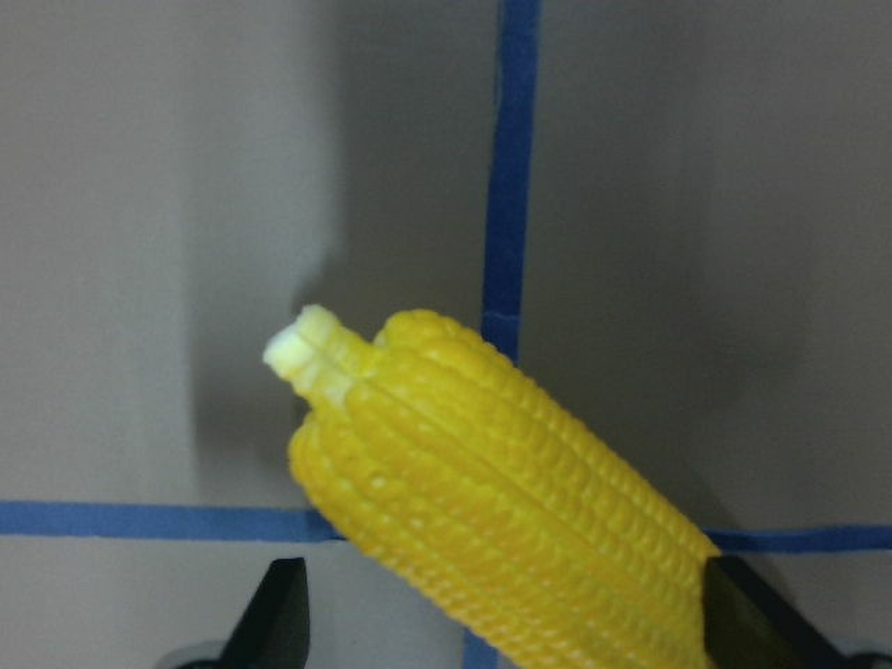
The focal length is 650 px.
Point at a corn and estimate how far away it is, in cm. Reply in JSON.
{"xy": [443, 463], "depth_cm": 12.9}
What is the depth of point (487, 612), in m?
0.136
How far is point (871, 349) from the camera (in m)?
0.173
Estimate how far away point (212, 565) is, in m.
0.178
